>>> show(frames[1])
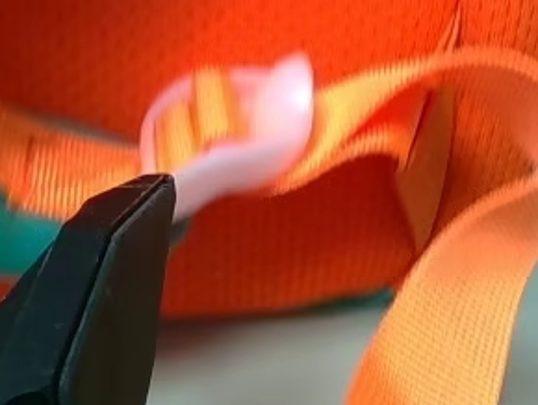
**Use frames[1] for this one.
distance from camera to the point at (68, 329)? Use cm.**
8.6

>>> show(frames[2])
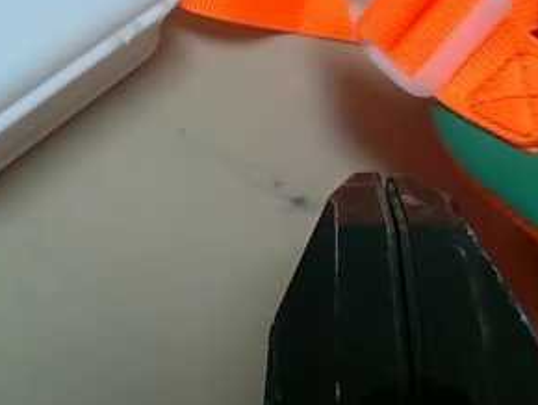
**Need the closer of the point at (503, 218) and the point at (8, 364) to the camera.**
point at (8, 364)

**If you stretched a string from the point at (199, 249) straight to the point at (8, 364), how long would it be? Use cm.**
4.5

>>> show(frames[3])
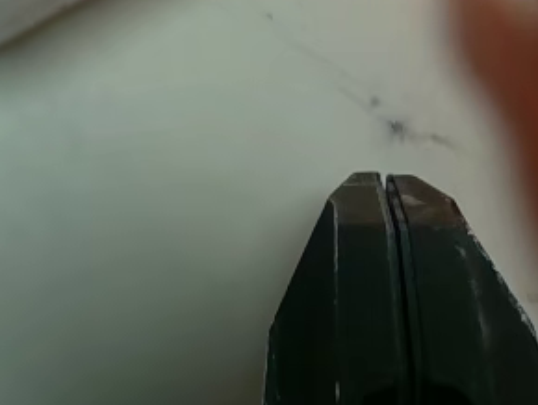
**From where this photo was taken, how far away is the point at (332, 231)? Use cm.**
9.8

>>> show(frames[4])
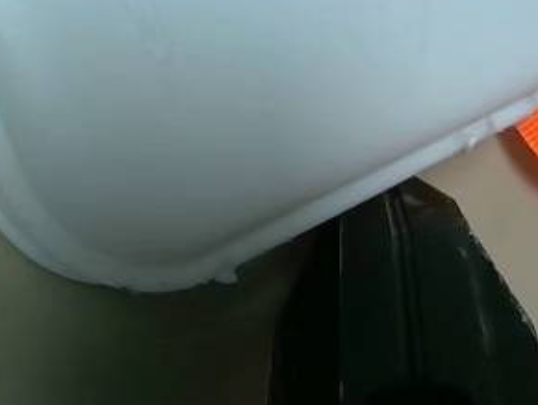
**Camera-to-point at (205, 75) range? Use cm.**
8.6

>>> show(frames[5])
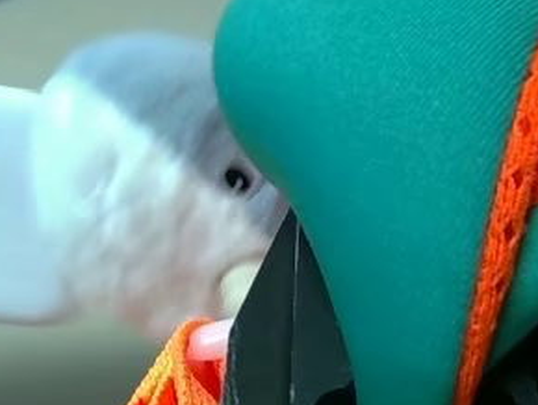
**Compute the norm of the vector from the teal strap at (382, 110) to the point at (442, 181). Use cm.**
0.9

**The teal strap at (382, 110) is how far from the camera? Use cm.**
6.9

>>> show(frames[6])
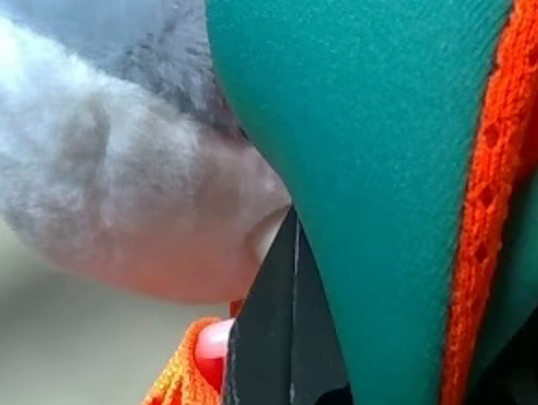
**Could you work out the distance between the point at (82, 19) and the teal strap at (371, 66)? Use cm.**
9.1

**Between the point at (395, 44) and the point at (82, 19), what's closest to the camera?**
point at (395, 44)

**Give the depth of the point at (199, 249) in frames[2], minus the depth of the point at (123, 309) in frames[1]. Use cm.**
6.7

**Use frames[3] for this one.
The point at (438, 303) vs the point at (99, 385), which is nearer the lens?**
point at (438, 303)

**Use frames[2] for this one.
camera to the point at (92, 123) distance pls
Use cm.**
17.0

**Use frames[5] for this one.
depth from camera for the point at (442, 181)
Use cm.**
6.7

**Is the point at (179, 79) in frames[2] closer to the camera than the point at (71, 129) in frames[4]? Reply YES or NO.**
NO

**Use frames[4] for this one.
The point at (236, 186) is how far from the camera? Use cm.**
9.0

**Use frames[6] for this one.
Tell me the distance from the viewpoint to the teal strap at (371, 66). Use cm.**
6.8

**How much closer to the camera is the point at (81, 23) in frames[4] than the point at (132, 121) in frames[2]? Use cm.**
9.2

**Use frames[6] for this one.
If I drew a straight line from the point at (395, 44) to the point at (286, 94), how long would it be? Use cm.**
1.4

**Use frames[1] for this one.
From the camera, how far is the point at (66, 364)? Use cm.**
8.3

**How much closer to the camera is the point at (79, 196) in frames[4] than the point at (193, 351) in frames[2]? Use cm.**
7.1

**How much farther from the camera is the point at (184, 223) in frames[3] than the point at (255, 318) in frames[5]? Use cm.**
3.9

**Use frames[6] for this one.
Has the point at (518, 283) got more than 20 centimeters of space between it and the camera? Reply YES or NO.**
NO

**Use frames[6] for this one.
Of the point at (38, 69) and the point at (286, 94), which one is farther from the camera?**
point at (38, 69)

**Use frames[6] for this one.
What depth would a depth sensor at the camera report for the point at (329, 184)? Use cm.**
7.5

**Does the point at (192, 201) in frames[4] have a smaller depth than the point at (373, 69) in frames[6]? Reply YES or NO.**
NO

